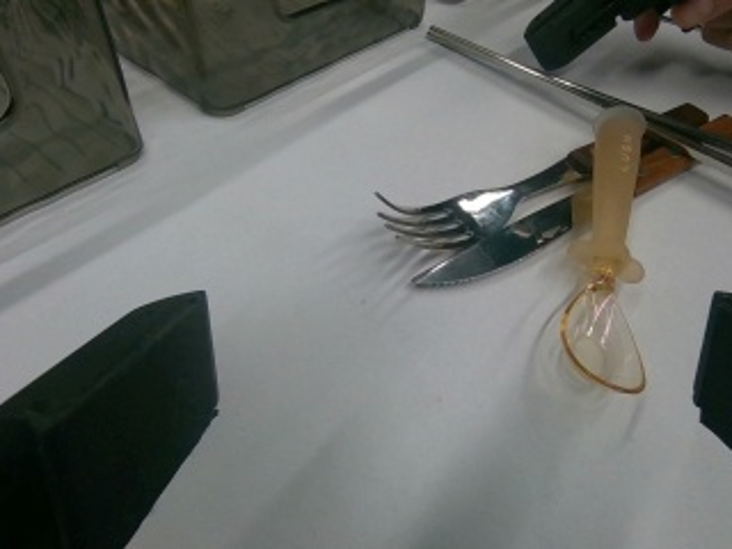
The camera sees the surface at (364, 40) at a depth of 10.0 inches.
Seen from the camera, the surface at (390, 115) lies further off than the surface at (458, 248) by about 2.0 inches.
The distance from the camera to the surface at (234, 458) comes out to 5.0 inches.
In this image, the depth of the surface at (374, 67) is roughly 9.9 inches.
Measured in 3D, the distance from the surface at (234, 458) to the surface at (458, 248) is 3.9 inches.
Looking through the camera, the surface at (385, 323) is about 6.2 inches away.
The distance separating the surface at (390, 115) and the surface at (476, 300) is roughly 4.1 inches.
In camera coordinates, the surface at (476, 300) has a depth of 6.5 inches.
